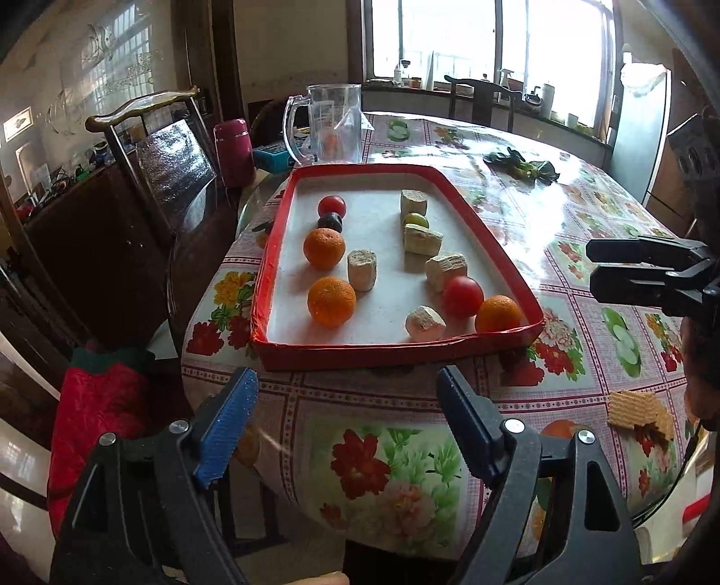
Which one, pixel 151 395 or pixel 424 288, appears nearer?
pixel 424 288

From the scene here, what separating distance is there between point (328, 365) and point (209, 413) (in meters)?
0.100

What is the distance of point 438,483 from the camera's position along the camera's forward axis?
124 millimetres

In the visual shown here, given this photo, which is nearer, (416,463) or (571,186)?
(416,463)

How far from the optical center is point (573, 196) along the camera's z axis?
401 mm

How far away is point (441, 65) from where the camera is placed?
4.100 ft

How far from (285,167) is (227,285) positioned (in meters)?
0.291

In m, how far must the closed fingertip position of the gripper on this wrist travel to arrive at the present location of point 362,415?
0.049

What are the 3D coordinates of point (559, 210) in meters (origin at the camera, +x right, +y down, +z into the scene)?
(0.366, -0.146, 0.355)

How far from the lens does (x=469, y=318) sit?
0.204 meters

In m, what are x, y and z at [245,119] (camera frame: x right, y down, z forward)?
(-0.707, -1.247, 1.579)

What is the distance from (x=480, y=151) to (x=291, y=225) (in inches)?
18.20

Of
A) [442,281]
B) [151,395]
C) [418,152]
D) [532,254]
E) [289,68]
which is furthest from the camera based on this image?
[289,68]

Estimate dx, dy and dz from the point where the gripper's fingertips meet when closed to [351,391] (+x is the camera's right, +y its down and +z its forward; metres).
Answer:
(0.004, 0.027, 0.040)

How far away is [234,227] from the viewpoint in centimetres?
37.7

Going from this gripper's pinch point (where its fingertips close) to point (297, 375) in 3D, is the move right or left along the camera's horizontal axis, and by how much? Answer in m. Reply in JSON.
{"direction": "left", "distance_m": 0.033}

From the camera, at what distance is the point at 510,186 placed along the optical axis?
405 mm

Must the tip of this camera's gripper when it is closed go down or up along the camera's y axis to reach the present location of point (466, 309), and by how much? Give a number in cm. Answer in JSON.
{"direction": "up", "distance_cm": 2.4}

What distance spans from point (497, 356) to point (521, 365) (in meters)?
0.021

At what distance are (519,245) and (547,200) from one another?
0.211 meters

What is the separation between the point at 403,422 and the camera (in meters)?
0.153

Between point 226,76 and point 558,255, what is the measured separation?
193.7cm

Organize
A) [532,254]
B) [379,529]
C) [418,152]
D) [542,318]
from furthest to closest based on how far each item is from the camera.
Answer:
1. [418,152]
2. [532,254]
3. [542,318]
4. [379,529]

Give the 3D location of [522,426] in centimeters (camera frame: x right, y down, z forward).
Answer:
(5.5, 4.1, 6.6)

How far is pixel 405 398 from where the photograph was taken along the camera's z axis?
0.164 metres

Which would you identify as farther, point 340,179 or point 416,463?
point 340,179

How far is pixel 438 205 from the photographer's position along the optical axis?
1.107ft
